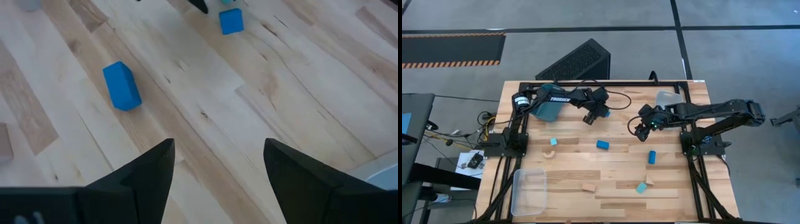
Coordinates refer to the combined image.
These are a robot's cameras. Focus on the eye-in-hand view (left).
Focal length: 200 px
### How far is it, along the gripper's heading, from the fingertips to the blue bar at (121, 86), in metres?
About 0.173 m

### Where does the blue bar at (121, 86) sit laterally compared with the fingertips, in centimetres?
Left: 11.8 cm

